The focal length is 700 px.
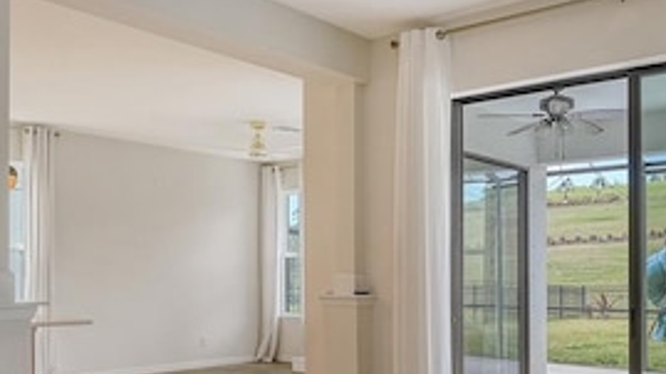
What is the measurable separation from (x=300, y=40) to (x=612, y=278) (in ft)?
10.0

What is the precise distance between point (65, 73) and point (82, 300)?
3094 millimetres

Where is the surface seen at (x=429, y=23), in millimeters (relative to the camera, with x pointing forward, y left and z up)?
(4443, -629, 1002)

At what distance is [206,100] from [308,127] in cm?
191

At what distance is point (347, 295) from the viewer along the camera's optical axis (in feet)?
15.2

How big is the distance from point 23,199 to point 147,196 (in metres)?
1.33

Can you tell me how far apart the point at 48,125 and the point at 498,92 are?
5487 millimetres

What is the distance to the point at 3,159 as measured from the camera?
10.6 feet

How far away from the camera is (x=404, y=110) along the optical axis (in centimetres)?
435

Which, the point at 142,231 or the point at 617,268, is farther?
the point at 142,231

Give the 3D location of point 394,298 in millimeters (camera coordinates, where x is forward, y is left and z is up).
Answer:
(4312, -402, -704)

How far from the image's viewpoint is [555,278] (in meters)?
6.46

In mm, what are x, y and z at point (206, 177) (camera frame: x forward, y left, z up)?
(9451, 1548, 82)

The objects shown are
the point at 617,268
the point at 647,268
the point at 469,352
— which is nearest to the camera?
the point at 647,268

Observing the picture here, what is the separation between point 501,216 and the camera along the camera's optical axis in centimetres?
619

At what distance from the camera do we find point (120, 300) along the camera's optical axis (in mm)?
8472

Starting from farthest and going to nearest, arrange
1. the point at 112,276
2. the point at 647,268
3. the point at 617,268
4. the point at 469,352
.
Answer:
the point at 112,276 → the point at 469,352 → the point at 617,268 → the point at 647,268

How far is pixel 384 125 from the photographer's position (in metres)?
4.67

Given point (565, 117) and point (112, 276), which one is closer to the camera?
point (565, 117)

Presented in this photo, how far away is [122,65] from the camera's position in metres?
5.81

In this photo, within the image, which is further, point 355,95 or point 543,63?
point 355,95

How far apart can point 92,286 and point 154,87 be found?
2959 millimetres

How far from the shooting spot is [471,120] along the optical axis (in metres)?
5.40
